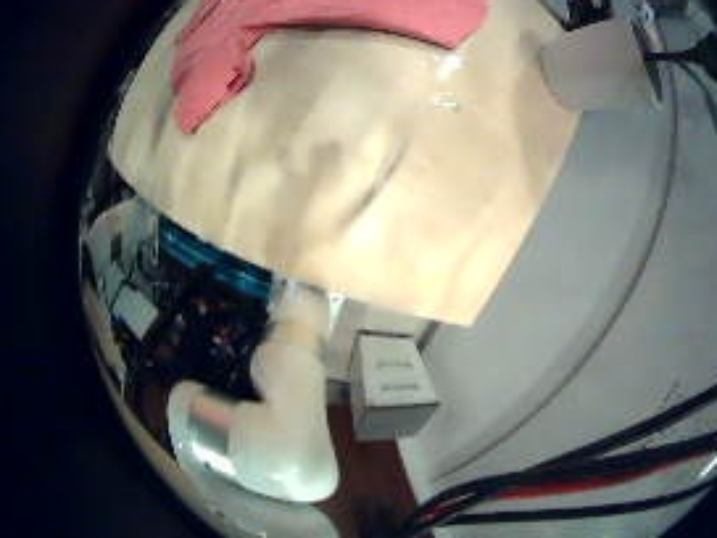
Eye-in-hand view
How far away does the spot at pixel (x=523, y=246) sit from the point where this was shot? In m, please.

~0.666 metres

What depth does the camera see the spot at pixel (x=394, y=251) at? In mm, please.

~317 millimetres

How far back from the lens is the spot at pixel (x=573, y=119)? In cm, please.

~16.8 centimetres

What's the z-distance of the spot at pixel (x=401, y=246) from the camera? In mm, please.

~312 millimetres

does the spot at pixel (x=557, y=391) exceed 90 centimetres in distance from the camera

No

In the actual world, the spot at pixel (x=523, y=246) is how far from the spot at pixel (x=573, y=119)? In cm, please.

~62.6 centimetres

